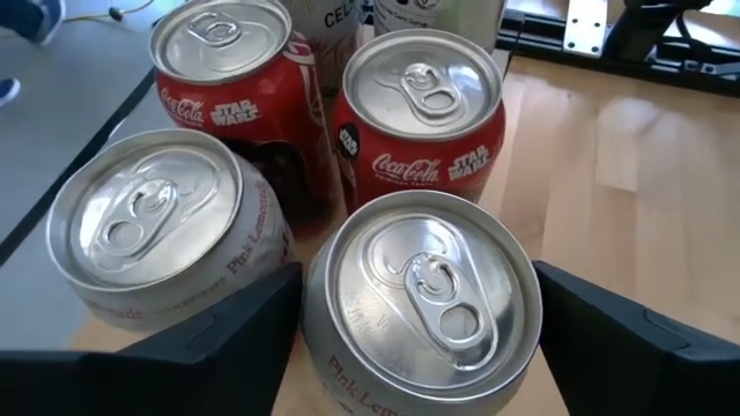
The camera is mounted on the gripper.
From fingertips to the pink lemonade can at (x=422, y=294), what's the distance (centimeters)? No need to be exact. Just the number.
2
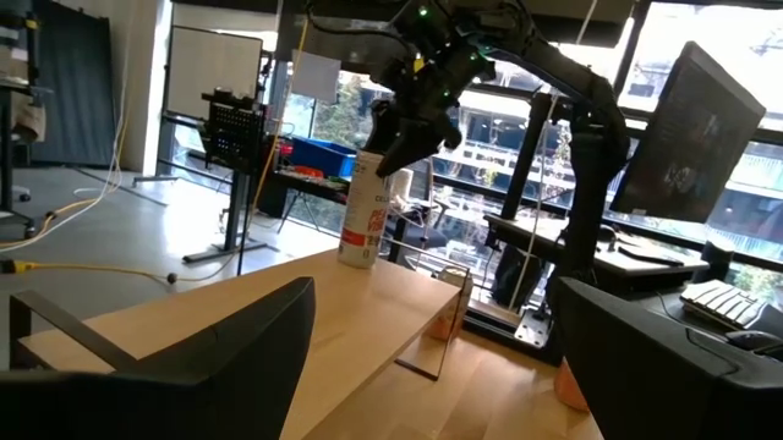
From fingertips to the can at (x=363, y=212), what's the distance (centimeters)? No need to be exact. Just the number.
41
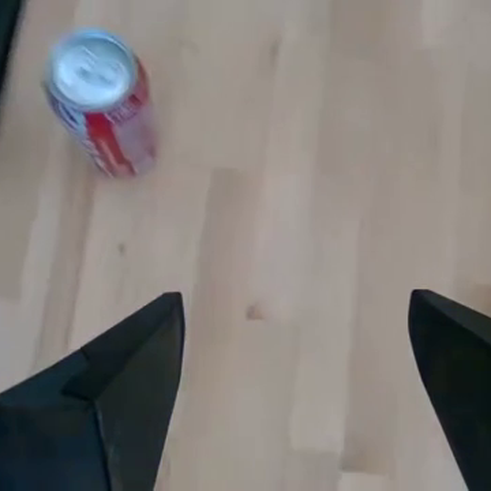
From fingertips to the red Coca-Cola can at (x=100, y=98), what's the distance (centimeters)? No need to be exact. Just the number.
22
